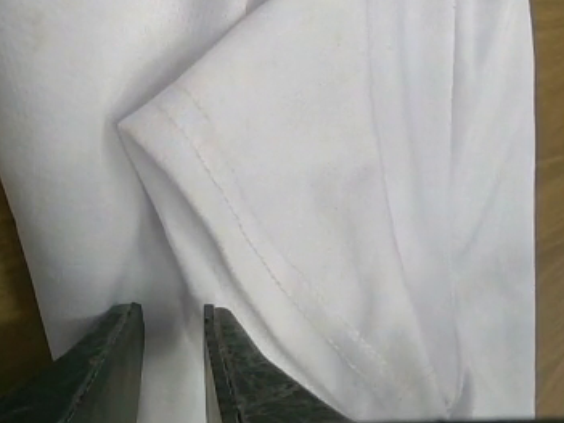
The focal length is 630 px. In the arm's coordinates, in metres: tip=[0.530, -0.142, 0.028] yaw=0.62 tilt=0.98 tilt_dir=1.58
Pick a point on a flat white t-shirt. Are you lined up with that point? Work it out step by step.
Flat white t-shirt: pixel (318, 111)
Where the gripper would land if lowered vertically: (146, 310)
Gap right in the image ≈ 0.055 m
Gap up in the image ≈ 0.050 m
Image right, in the arm's axes = (cos(yaw), sin(yaw)) = (cos(0.62), sin(0.62)) = (0.814, 0.581)
Image up, in the arm's axes = (-sin(yaw), cos(yaw)) = (-0.581, 0.814)
Move = gap right × image right + gap up × image up = 0.055 × (0.814, 0.581) + 0.050 × (-0.581, 0.814) = (0.016, 0.073) m
Goal = tip + move = (0.530, -0.142) + (0.016, 0.073) = (0.546, -0.069) m
Length of the move = √(0.016² + 0.073²) = 0.075 m
Lined up (within 0.02 m)? 0.075 ≥ 0.02, so no
